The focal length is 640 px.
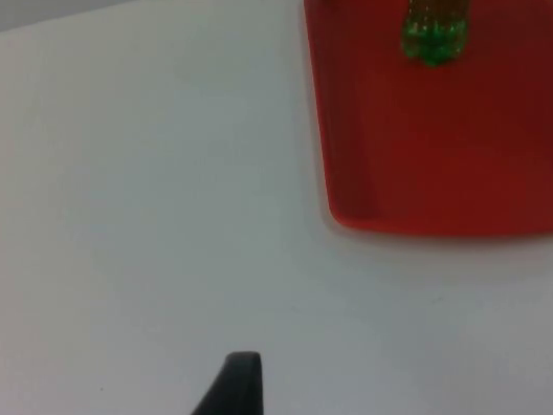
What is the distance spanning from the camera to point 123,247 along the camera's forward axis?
1.634 feet

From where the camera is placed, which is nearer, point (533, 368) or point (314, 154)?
point (533, 368)

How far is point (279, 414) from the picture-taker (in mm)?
404

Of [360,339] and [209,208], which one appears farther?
[209,208]

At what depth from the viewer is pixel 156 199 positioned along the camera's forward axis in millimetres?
530

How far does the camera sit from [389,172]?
53.0 cm

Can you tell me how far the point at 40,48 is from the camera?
0.68 m

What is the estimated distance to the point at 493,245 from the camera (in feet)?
1.57

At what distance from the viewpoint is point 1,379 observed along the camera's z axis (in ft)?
1.41

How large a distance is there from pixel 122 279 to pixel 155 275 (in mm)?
25

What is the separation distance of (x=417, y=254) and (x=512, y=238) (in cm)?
7.2

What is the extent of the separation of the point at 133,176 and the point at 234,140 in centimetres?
9.3

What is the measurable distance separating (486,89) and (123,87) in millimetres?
343

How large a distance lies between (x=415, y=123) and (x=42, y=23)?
42.2cm

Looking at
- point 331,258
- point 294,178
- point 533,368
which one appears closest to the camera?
point 533,368

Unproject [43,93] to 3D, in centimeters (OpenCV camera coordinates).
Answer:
(-22.5, -11.0, 62.9)

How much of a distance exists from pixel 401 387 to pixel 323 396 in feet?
0.17

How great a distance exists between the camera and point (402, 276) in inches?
18.36

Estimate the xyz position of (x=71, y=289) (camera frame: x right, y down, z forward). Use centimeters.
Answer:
(-15.1, 6.1, 47.6)

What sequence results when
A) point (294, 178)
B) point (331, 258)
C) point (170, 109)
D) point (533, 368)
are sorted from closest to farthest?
point (533, 368) < point (331, 258) < point (294, 178) < point (170, 109)

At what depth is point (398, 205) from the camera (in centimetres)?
50.6

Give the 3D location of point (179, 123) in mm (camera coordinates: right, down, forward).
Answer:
(-89, -77, 590)

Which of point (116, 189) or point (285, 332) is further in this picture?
point (116, 189)
